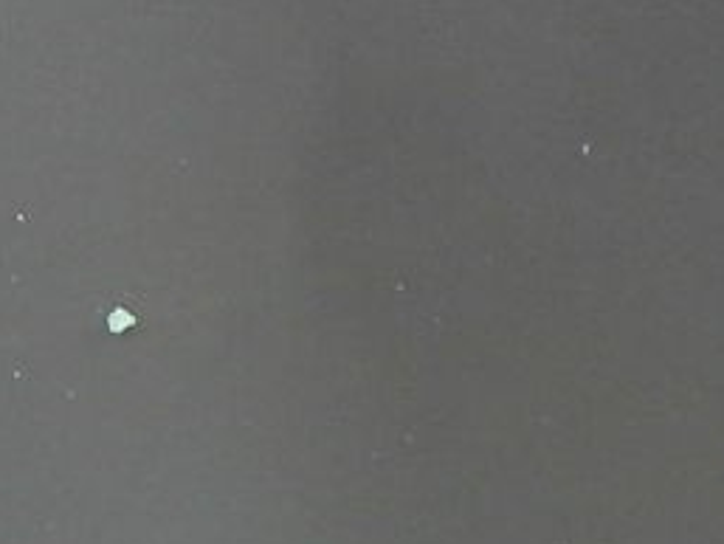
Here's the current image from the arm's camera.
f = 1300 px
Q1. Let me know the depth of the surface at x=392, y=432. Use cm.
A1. 25.6

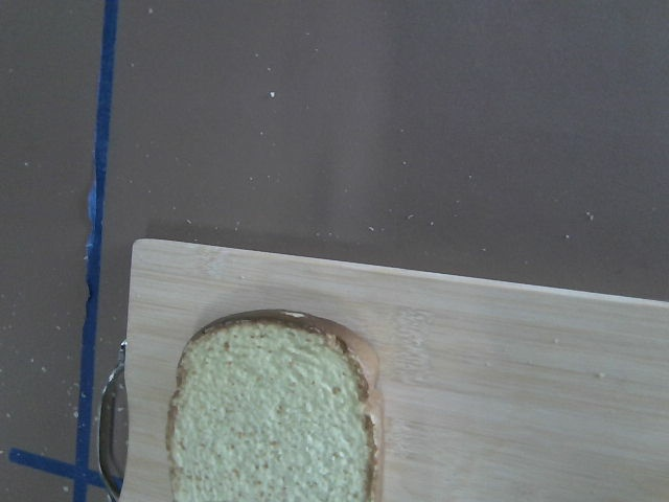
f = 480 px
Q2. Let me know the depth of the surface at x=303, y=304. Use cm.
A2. 25.8

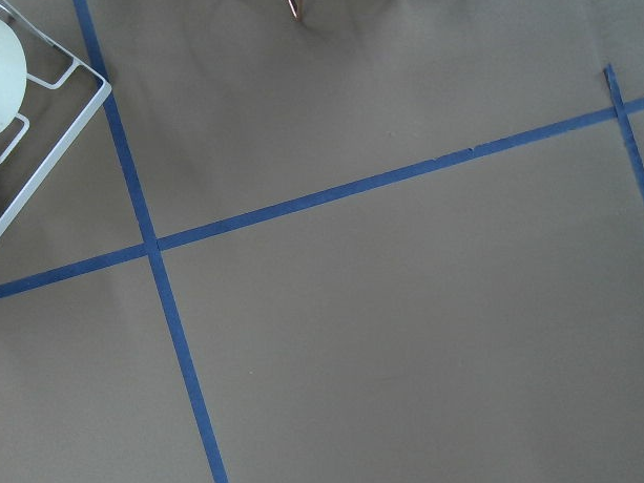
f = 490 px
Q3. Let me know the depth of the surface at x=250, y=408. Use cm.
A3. 38.0

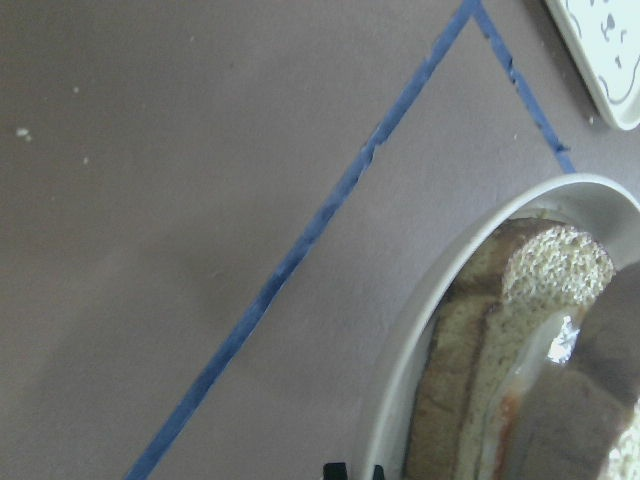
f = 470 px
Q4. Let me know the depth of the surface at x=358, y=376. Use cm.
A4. 27.4

